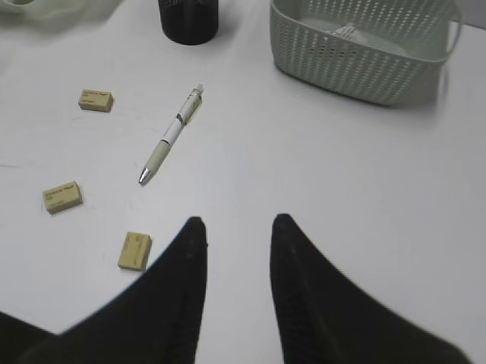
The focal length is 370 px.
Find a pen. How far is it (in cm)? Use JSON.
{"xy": [170, 135], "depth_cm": 39.4}
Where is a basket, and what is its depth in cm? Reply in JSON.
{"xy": [356, 53], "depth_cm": 38.4}
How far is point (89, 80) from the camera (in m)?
0.431
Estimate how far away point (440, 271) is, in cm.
34.8
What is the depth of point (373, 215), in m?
0.371
